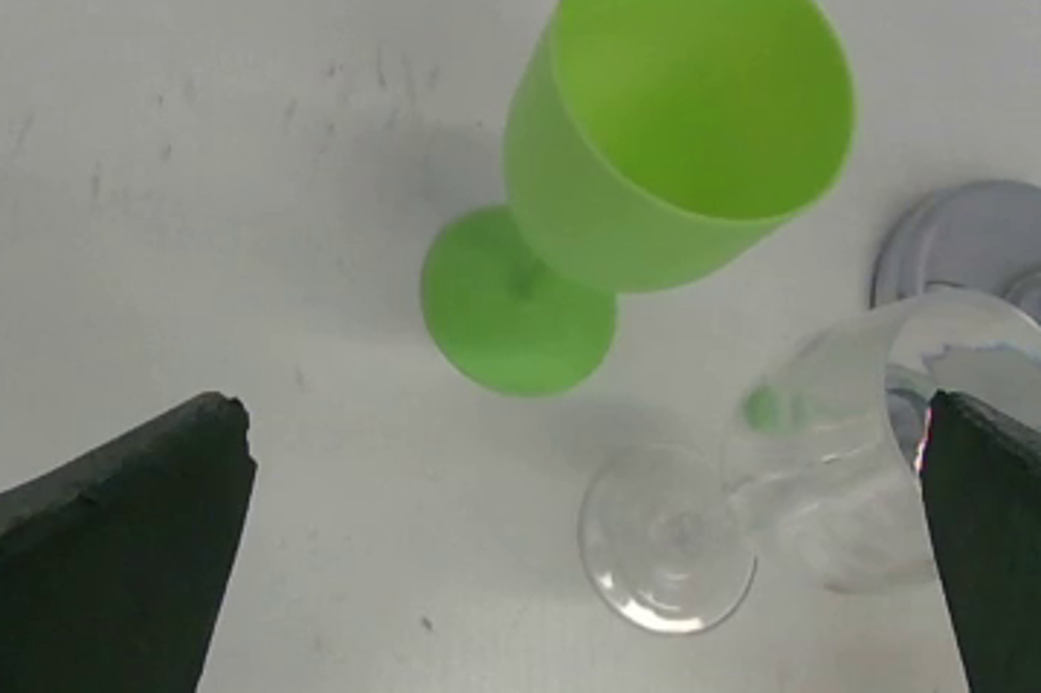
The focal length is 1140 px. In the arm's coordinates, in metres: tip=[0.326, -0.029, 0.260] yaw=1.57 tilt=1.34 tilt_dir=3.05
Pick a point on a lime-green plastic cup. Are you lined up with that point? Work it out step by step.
Lime-green plastic cup: pixel (685, 108)
Where the gripper would land, going straight down: (320, 648)
Error right in the image ≈ 0.076 m
Error up in the image ≈ 0.146 m
Image right, in the arm's axes = (cos(yaw), sin(yaw)) = (cos(1.57), sin(1.57)) = (0.001, 1.000)
Image up, in the arm's axes = (-sin(yaw), cos(yaw)) = (-1.000, 0.001)
Move = error right × image right + error up × image up = 0.076 × (0.001, 1.000) + 0.146 × (-1.000, 0.001) = (-0.146, 0.076) m
Target = tip + move = (0.326, -0.029) + (-0.146, 0.076) = (0.180, 0.047) m
Distance to move = √((-0.146)² + 0.076²) = 0.165 m
Lined up (within 0.02 m)? 0.165 ≥ 0.02, so no
